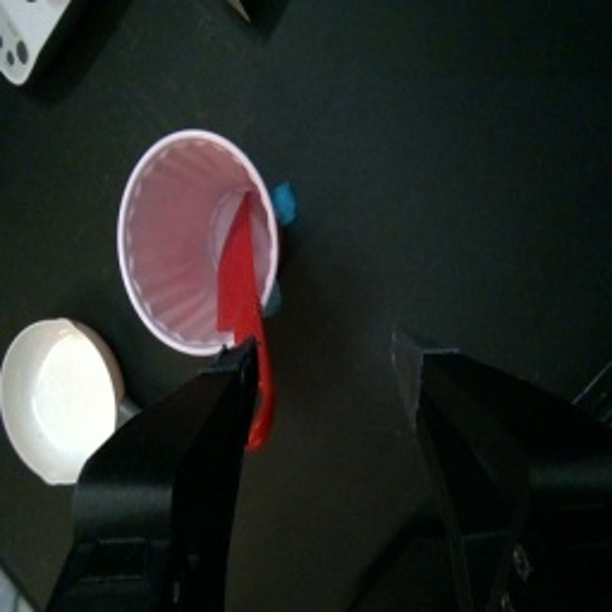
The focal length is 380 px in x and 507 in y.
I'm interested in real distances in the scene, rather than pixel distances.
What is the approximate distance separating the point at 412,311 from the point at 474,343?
0.051 m

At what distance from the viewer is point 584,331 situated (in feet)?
0.923

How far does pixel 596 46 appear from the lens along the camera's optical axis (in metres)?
0.270

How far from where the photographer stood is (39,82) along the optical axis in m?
0.351

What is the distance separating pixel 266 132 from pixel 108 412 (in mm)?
237

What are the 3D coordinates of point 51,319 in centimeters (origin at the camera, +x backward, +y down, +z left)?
(-36.2, 0.9, 24.8)

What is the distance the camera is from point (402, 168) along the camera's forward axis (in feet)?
0.980

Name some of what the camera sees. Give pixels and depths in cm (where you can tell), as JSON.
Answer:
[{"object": "black table", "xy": [455, 168], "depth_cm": 29.1}, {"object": "short handle", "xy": [127, 409]}, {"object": "red cup", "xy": [170, 259], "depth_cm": 26.0}]

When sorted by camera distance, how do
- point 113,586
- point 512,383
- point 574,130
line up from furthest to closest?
point 574,130 > point 512,383 > point 113,586

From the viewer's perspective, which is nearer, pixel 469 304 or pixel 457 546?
pixel 457 546

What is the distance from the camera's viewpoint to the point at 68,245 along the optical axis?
0.356 meters

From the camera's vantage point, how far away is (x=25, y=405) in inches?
13.77

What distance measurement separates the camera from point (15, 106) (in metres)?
0.357

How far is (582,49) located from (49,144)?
1.490 feet

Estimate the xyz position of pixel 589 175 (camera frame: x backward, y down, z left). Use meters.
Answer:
(-0.274, -0.073, -0.210)

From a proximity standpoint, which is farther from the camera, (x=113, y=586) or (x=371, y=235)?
(x=371, y=235)

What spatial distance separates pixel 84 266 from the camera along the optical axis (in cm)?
35.5

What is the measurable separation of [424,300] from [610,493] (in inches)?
9.29
